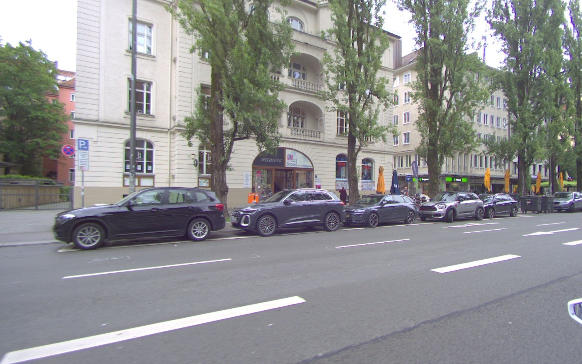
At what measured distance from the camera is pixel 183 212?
9.18 m

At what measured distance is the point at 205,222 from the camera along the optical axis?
9.52m

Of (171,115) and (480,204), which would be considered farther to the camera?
(171,115)

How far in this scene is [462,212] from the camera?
16164mm

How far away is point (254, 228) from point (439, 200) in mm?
9978

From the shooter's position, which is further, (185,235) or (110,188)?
(110,188)

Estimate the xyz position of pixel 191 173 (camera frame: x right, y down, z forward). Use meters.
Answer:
(-7.10, -0.69, 20.71)

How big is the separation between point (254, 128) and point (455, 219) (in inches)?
445

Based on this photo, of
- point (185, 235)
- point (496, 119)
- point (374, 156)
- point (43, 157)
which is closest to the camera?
point (185, 235)

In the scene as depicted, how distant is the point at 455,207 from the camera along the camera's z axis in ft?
51.9

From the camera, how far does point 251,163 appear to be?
908 inches

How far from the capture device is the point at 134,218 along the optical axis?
8324mm

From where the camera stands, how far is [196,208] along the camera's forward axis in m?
9.52

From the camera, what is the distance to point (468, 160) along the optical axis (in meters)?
39.5

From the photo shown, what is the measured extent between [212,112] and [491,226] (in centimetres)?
1378

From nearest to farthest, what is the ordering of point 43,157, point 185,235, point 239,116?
point 185,235
point 239,116
point 43,157

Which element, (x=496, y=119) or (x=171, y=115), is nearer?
(x=171, y=115)

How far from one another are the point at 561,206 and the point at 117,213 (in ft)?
103

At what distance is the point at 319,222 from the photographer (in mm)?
11636

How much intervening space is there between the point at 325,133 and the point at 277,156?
515 cm

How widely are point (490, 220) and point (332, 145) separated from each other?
565 inches

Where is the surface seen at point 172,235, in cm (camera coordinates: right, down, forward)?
(-406, 166, 1002)

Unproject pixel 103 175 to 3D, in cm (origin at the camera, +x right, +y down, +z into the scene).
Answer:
(-1227, -52, 1930)
